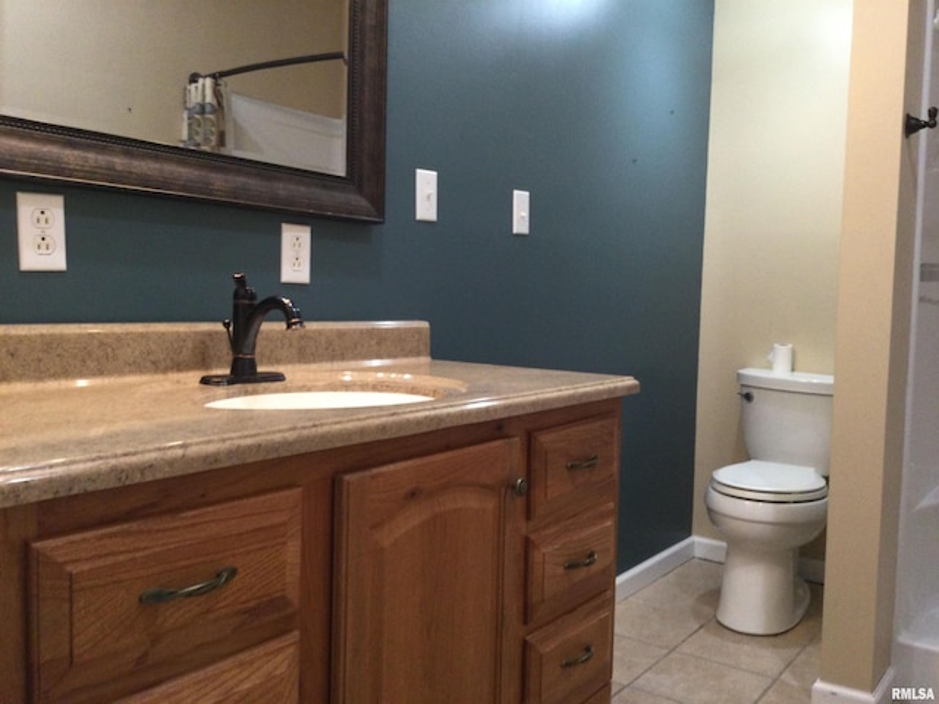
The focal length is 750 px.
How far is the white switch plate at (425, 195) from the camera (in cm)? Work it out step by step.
Endpoints: (426, 169), (426, 222)
Actual span ≈ 12.6 cm
Span in pixels = 222 − 169 = 53 px
Depth = focal length × actual span / span in pixels = 750 × 12.6 / 53 = 178.3 cm
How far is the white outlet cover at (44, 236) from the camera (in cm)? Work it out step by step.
Endpoints: (40, 193), (42, 271)
Actual span ≈ 12.1 cm
Span in pixels = √((42 − 40)² + (271 − 193)²) = 78 px
Depth = focal length × actual span / span in pixels = 750 × 12.1 / 78 = 116.3 cm
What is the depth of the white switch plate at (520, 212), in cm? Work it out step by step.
Endpoints: (520, 190), (520, 235)
Actual span ≈ 12.5 cm
Span in pixels = 235 − 190 = 45 px
Depth = focal length × actual span / span in pixels = 750 × 12.5 / 45 = 208.3 cm
